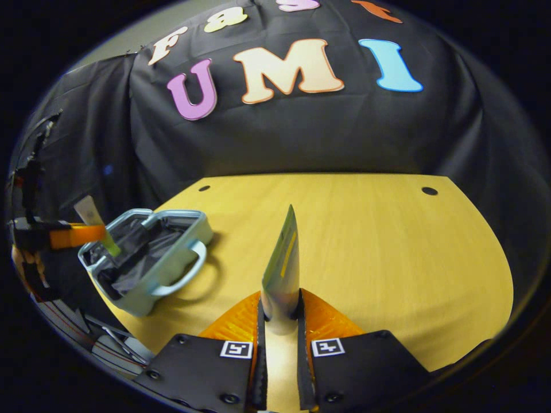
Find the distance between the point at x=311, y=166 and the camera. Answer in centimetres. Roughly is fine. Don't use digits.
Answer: sixty-nine centimetres
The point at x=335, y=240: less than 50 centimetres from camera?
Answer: yes
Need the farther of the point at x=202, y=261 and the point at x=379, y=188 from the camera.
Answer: the point at x=379, y=188
